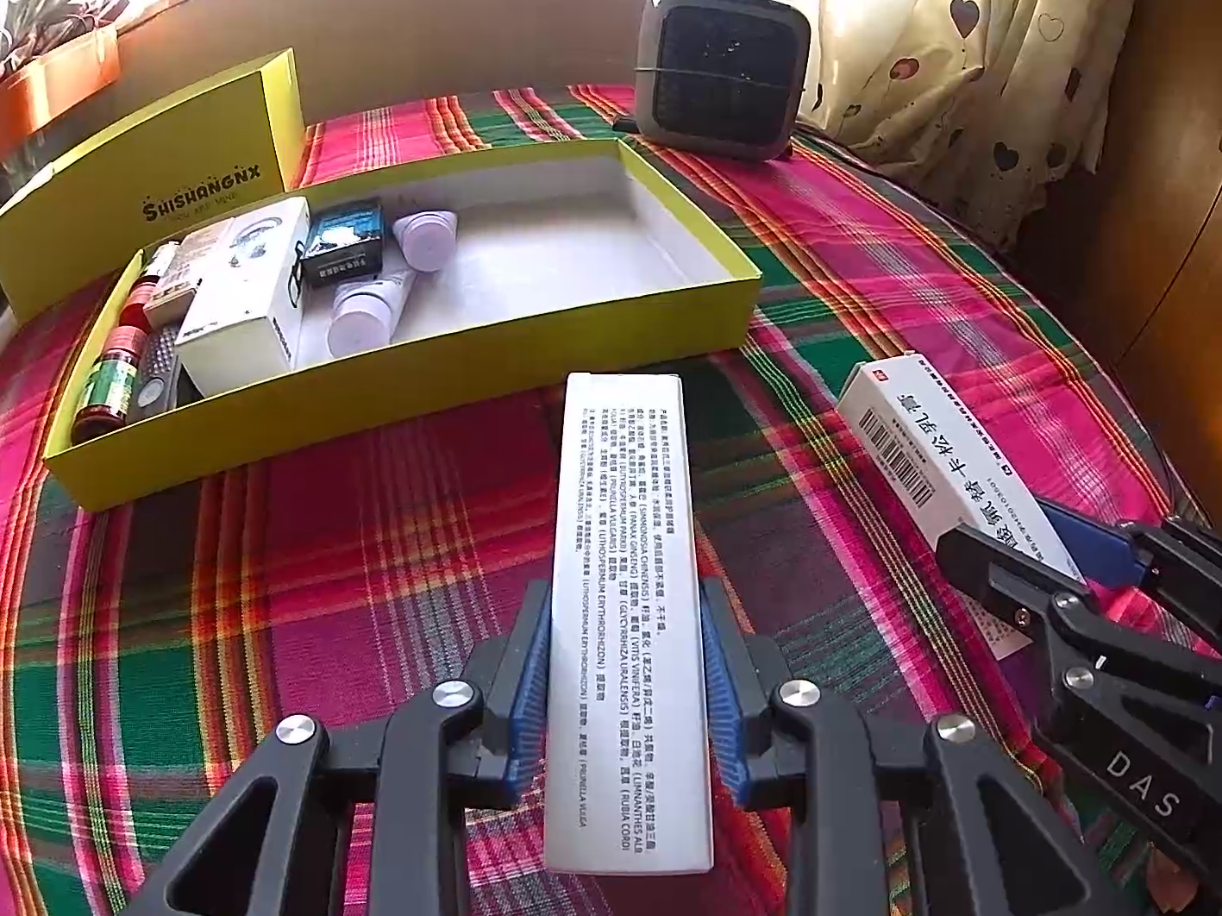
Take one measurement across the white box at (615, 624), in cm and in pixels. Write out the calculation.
Actual size: about 3.0 cm
Edges: (553, 624), (699, 624)
Size in the image = 699 - 553 = 146 px
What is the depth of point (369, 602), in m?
0.128
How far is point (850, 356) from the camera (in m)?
0.211
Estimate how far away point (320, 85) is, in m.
0.417
